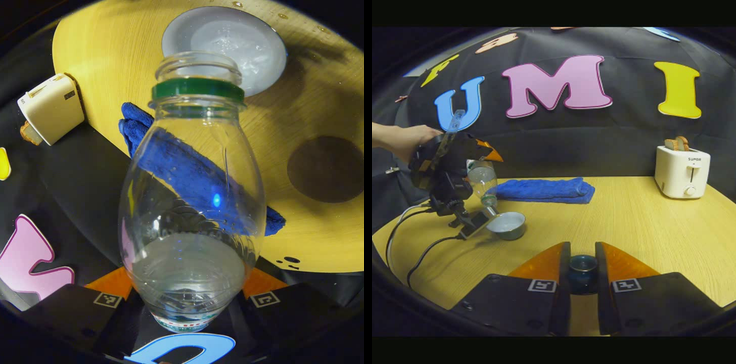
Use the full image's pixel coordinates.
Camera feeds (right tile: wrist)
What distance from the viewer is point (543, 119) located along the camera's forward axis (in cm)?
53.6

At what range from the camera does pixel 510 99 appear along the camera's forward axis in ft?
1.71

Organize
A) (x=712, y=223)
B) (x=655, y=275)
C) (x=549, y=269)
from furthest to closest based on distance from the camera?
(x=712, y=223)
(x=549, y=269)
(x=655, y=275)

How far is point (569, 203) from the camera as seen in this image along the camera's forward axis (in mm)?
457

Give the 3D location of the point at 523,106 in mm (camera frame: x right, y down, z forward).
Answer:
(-121, -307, 523)

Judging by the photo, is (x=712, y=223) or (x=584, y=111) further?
(x=584, y=111)

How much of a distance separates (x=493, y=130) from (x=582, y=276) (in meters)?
0.65

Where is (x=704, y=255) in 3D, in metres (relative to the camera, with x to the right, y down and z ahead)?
(0.255, 0.149, 0.159)

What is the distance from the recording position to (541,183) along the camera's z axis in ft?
1.90

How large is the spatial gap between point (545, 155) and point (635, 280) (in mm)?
584

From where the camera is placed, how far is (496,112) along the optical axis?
55.6 cm

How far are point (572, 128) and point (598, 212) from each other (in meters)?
0.34

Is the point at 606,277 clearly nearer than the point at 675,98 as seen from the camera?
Yes

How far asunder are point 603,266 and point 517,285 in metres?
0.06

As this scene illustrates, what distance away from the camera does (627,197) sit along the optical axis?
0.43 m

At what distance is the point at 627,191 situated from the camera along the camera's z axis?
0.47 m

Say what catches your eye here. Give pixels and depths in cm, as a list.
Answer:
- dark teacup lid [582, 267]: 9.8 cm

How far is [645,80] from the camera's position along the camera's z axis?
37.2cm
